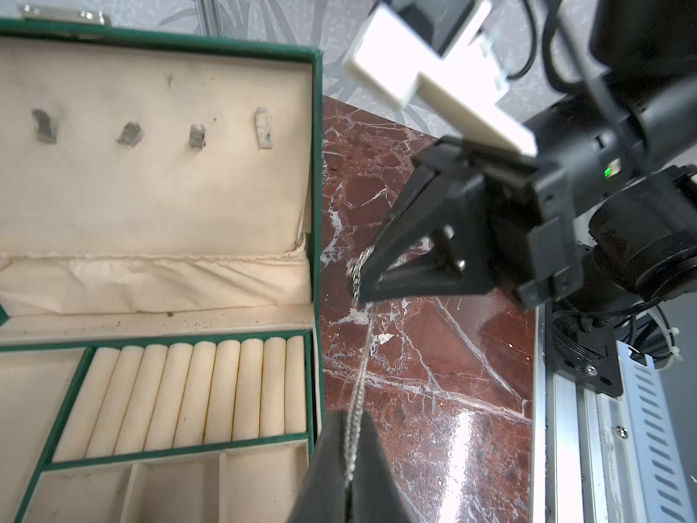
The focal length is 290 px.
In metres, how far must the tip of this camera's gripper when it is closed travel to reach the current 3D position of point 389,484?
0.032

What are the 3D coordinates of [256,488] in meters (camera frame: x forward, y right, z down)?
(0.178, -0.055, 0.129)

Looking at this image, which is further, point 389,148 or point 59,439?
point 389,148

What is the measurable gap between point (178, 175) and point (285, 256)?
8.4cm

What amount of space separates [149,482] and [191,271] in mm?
121

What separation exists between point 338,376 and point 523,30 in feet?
1.798

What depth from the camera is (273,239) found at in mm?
218

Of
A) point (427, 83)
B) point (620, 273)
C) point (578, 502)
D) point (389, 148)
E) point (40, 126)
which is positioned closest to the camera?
point (427, 83)

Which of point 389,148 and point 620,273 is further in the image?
point 389,148

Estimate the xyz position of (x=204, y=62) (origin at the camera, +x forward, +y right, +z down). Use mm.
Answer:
(160, -78, -102)

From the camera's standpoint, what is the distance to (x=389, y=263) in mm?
161

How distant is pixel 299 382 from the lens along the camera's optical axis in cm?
20.4

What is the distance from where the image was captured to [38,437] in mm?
180

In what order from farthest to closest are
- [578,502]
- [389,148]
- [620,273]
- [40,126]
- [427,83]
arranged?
[389,148], [620,273], [578,502], [40,126], [427,83]

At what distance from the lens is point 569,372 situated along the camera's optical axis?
0.291 metres

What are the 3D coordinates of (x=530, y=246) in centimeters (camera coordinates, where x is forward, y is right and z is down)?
(12.4, 7.7, -0.6)

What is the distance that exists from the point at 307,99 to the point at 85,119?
0.124 m

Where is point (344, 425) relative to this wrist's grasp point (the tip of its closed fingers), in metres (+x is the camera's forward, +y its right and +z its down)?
(-0.010, -0.001, -0.005)

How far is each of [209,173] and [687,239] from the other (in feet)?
1.161

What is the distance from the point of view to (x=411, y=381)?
27.4 centimetres

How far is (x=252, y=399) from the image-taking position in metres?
0.196

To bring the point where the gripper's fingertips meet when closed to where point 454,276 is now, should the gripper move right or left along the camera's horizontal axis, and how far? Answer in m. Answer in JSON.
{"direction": "right", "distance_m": 0.060}

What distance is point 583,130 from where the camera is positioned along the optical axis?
13.9 centimetres

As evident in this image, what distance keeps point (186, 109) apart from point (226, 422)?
179mm

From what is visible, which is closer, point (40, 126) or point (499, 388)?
point (40, 126)

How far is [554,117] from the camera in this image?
0.148 meters

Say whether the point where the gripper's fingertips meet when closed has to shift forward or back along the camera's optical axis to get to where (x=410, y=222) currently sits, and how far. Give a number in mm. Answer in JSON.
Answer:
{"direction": "forward", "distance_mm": 55}
